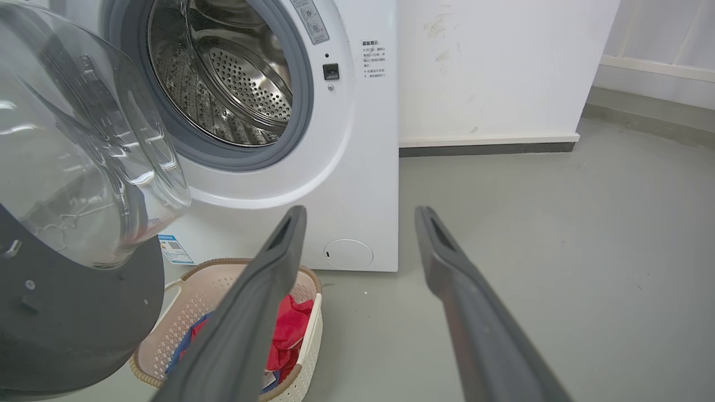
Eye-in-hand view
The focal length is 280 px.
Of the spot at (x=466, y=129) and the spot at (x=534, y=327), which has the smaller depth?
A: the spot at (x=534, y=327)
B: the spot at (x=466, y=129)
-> A
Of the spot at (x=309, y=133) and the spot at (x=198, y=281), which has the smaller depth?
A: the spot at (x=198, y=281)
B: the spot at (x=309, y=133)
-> B
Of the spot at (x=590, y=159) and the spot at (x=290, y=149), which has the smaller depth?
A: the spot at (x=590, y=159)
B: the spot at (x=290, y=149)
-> B
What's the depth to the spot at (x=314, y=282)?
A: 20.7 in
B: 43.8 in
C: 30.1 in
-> A
